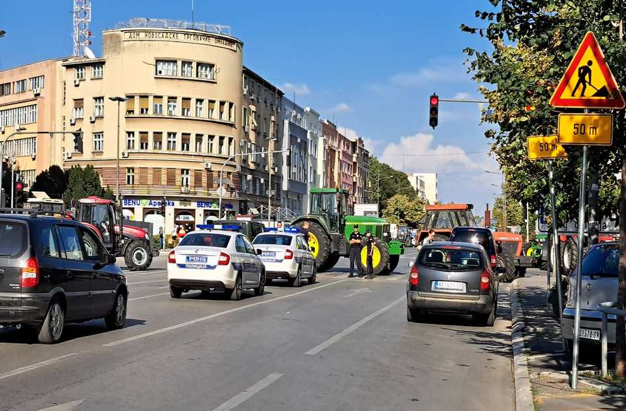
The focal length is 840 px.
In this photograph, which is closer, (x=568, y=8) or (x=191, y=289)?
(x=568, y=8)

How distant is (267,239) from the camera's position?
86.5 feet

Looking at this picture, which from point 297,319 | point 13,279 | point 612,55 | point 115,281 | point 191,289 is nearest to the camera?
point 612,55

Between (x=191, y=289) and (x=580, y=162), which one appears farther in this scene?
(x=191, y=289)

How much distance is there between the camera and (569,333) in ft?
33.8

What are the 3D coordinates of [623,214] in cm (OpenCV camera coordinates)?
(339, 10, 919)

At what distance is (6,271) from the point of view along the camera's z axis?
36.5ft

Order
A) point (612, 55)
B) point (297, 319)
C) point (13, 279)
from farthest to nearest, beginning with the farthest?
point (297, 319), point (13, 279), point (612, 55)

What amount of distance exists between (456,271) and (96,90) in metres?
60.6

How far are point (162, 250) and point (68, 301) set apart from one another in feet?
158

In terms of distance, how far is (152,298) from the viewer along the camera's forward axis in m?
20.2

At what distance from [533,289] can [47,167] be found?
193ft

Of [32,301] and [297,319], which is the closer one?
[32,301]

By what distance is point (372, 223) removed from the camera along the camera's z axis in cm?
3584

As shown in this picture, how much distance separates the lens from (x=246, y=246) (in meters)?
21.5

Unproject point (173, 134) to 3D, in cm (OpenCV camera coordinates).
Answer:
(-1163, -591, 7012)

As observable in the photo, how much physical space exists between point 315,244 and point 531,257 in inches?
362

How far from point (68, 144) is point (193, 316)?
6118cm

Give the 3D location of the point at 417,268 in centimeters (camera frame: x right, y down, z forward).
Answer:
(199, 121, 1608)

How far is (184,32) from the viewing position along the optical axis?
69.8 meters

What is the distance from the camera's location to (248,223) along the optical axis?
36.7 metres

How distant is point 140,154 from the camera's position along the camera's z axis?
69.3 m

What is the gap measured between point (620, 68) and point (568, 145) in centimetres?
120
